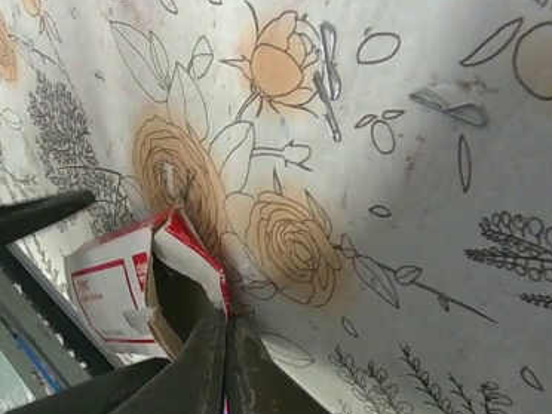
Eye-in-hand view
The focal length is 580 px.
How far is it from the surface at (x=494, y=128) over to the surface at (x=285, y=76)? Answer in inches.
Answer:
1.6 inches
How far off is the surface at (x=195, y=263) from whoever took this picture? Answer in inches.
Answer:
5.6 inches
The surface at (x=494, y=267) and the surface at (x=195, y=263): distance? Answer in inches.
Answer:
3.0 inches
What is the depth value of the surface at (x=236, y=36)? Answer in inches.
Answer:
4.5 inches
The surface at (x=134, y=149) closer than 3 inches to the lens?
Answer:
No
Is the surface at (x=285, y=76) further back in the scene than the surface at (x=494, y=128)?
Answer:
Yes
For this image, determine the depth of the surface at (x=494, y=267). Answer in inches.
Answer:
3.6 inches
